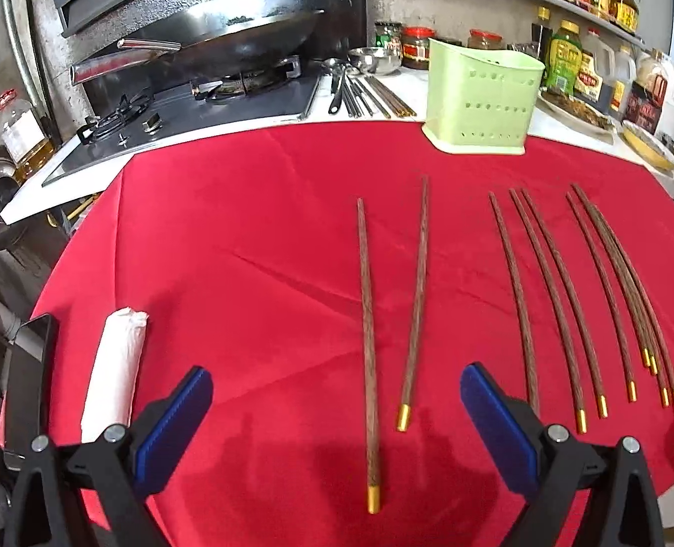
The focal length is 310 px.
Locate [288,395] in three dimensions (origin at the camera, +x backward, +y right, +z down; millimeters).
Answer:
(-184, -31, 77)

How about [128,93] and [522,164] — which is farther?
[128,93]

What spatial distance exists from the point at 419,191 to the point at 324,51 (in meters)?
0.642

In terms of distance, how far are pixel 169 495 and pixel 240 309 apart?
0.491ft

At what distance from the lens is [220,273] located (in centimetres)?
25.1

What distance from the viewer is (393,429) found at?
16.6cm

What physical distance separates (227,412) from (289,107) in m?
0.466

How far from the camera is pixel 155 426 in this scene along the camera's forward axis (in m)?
0.069

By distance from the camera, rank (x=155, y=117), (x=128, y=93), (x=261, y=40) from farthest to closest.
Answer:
(x=128, y=93) → (x=155, y=117) → (x=261, y=40)

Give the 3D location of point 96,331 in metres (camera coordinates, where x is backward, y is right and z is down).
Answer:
(-0.219, -0.225, 0.052)

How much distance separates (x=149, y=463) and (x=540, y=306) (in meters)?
0.262

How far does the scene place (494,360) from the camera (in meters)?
0.186

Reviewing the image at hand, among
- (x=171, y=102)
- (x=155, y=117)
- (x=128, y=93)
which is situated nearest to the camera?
(x=155, y=117)

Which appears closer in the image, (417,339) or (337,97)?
(417,339)

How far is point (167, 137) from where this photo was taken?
1.498 ft

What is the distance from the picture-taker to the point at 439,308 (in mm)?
216

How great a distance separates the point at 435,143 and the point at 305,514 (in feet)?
1.339

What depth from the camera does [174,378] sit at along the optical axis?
19.3 centimetres

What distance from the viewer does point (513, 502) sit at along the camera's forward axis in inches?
4.91

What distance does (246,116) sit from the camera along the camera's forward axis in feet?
1.493

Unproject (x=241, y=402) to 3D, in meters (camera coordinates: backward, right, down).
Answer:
(-0.182, -0.062, 0.083)

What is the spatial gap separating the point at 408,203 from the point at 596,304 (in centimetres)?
20.8

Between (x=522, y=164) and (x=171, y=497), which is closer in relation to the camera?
(x=171, y=497)
